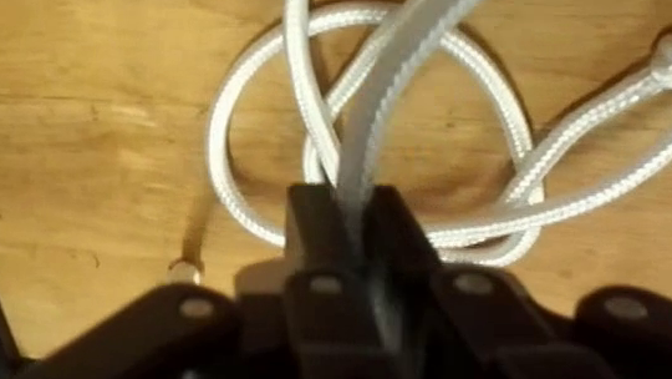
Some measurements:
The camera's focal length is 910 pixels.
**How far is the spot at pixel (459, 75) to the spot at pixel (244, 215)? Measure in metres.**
roughly 0.080 metres

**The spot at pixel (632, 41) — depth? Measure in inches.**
roughly 9.5 inches

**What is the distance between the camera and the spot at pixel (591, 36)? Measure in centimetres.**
roughly 24.0 centimetres

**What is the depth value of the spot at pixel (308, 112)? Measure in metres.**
roughly 0.240 metres

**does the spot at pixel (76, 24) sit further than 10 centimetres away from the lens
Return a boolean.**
true

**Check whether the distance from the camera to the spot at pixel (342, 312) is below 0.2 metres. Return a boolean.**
true

